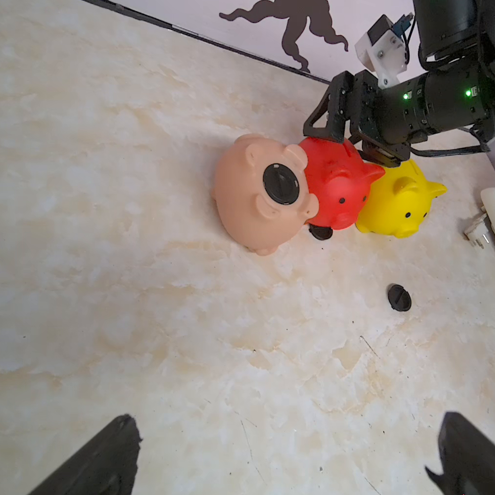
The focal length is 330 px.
am I lined up on the red piggy bank to within 0.032 meters
Answer:
No.
Project the fingertip-to-yellow pig vector onto the approach axis: how long is it? Answer in m.
Answer:
0.352
Does the yellow pig lie left or right of the jaws?
Answer:
right
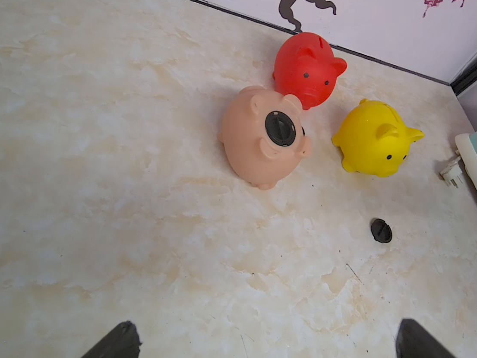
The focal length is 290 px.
am I lined up on the peach-pink piggy bank at (262, 135) to within 0.012 meters
Answer:
No.
Project the fingertip-to-yellow piggy bank at (374, 139) vector onto the approach axis: how long is it? Answer in m.
Answer:
0.350
Does the yellow piggy bank at (374, 139) lie left or right of the jaws?
Answer:
right
